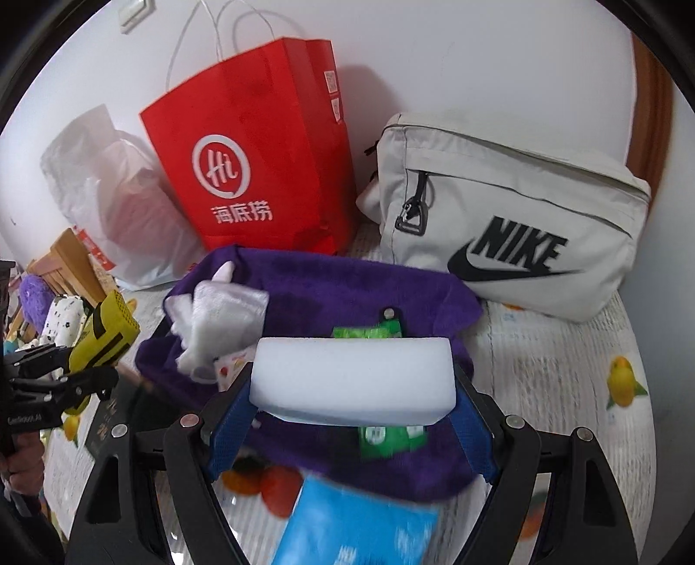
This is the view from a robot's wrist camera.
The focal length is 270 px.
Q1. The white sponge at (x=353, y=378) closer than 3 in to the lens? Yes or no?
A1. No.

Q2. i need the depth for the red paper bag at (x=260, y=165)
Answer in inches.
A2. 9.5

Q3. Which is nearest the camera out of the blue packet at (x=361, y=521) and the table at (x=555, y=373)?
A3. blue packet

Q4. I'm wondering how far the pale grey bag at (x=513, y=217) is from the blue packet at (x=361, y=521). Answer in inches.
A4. 10.3

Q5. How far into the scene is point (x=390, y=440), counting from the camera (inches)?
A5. 7.3

